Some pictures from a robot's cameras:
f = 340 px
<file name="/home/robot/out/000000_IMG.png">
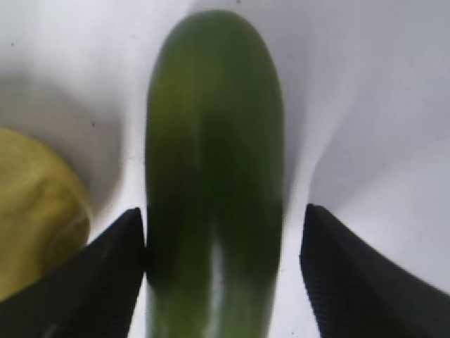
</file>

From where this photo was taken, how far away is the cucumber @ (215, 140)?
9.2cm
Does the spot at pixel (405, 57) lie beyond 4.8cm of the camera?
yes
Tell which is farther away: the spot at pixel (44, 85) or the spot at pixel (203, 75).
the spot at pixel (44, 85)
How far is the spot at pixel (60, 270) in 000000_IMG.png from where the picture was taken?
8.0cm
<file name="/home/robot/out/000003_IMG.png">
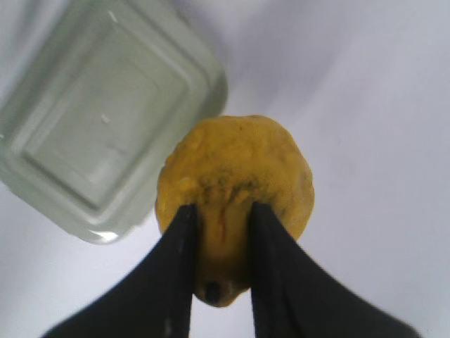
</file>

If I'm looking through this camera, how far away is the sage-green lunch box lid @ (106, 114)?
24.9cm
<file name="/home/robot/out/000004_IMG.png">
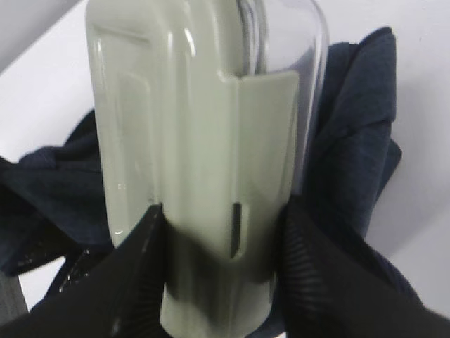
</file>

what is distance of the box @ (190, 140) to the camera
9.9cm
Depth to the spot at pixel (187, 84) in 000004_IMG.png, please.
9.5cm
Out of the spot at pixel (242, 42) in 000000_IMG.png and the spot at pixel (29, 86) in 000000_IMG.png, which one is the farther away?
the spot at pixel (29, 86) in 000000_IMG.png
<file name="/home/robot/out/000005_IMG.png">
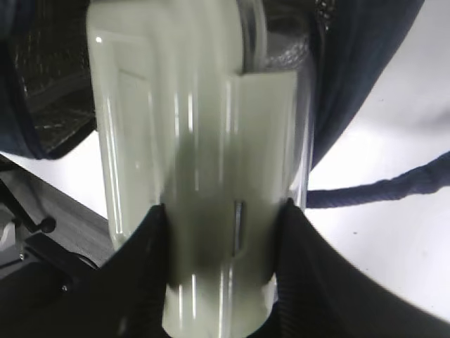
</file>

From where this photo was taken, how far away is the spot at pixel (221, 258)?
10.4cm
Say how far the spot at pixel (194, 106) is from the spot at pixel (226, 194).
2.6cm
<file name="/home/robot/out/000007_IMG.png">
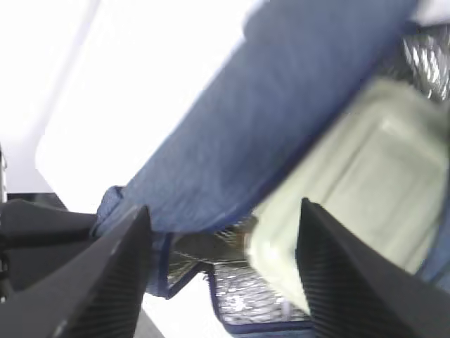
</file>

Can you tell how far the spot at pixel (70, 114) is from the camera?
60.0cm
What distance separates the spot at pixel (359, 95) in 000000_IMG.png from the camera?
11.3cm
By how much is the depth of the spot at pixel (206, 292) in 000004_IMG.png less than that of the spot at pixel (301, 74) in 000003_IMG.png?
16.1cm
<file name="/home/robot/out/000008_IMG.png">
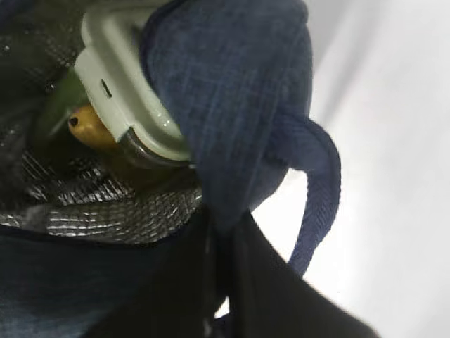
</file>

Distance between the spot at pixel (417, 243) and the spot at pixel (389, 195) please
4.8cm
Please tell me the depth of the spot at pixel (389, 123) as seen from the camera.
30.0cm
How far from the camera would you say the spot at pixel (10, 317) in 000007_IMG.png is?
6.1cm
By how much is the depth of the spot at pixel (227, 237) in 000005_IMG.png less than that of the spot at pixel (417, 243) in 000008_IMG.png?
20.3cm
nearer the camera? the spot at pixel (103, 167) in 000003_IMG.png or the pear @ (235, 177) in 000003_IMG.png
the pear @ (235, 177) in 000003_IMG.png
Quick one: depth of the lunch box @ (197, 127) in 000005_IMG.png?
9.4cm
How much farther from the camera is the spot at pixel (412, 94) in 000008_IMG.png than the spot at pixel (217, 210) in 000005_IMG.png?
19.7cm
